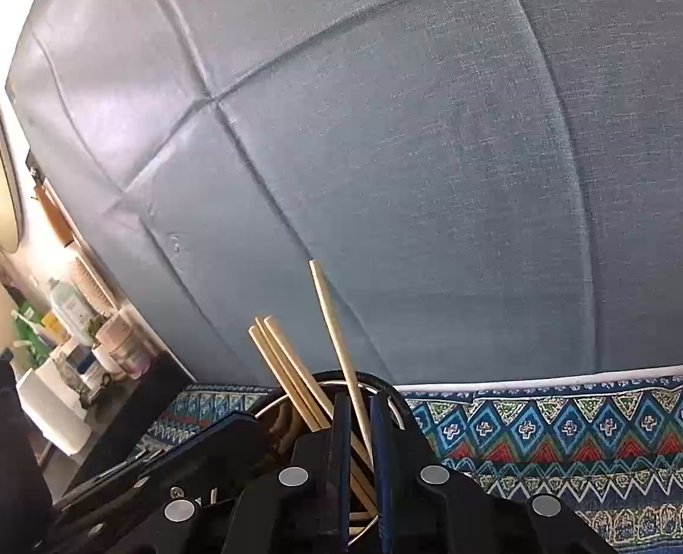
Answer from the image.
1. State how much farther from the camera pixel [61, 231] is than pixel [163, 169]. Measure in millimetres.
About 151mm.
2. Checking: how far is pixel [106, 90] from my camera right now, in millimetres?
About 273mm.
3. the depth at pixel [257, 224], in millimetres?
About 301mm.
4. Pixel [654, 244] is how far from the camera, in millimetres?
About 171mm.
5. At what distance from the camera does pixel [218, 181] appear, in millimetres?
About 289mm.
6. Could you estimate how far pixel [398, 262] is from the camera, in millimetres?
About 268mm.
7. Compute the norm of the vector from pixel [257, 224] to pixel [61, 231]. Measure in millimetres.
About 406mm.
